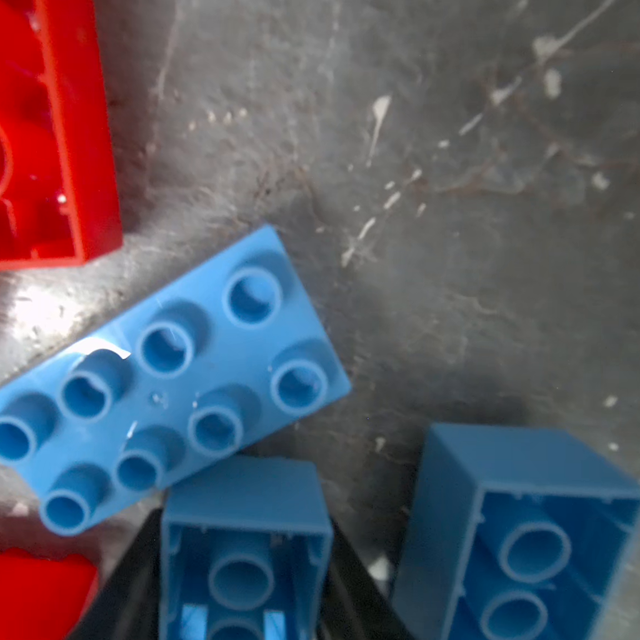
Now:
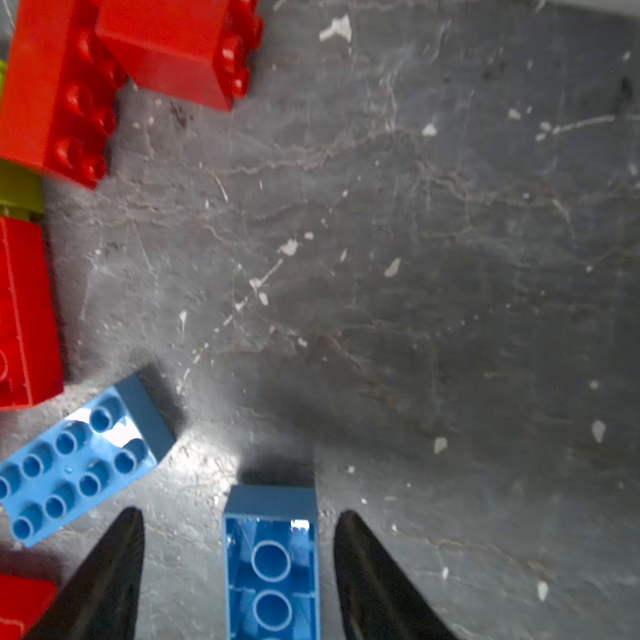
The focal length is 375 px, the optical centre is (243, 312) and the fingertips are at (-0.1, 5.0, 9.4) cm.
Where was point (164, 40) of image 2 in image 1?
out of view
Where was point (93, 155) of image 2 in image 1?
out of view
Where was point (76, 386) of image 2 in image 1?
[139, 241]
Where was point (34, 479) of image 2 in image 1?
[90, 421]
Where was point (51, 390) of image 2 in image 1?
[108, 238]
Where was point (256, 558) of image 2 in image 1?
[511, 549]
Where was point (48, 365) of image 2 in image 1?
[100, 183]
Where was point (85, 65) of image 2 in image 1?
out of view
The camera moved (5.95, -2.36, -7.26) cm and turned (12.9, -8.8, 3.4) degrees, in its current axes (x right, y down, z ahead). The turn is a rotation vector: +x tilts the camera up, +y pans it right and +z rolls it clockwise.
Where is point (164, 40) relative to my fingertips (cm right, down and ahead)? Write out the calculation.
In image 1: out of view, so can't triangulate
Depth by eye ≈ 10.7 cm
Right of the camera ≈ -2.3 cm
Down from the camera ≈ -7.3 cm
From the fingertips = (right, down, depth) - fingertips = (-2.3, -7.3, 10.7) - (-0.1, 5.0, 9.4) = (-2.2, -12.3, 1.3) cm
Would closing now pinch that exact spot? no
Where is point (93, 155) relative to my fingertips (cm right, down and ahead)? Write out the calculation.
In image 1: out of view, so can't triangulate
Depth by eye ≈ 13.5 cm
Right of the camera ≈ -5.4 cm
Down from the camera ≈ -5.3 cm
From the fingertips = (right, down, depth) - fingertips = (-5.4, -5.3, 13.5) - (-0.1, 5.0, 9.4) = (-5.3, -10.3, 4.1) cm
Would closing now pinch that exact spot? no
